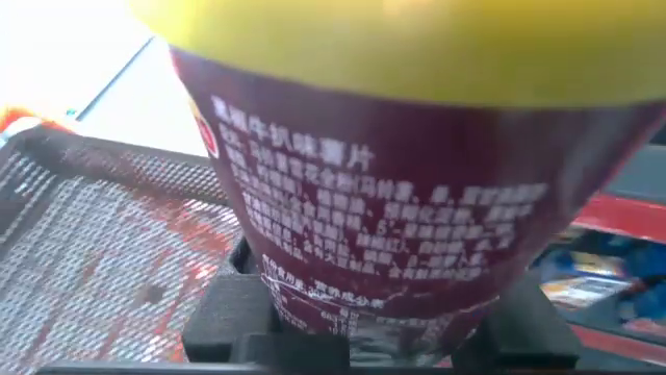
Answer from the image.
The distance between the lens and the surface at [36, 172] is 446 mm.
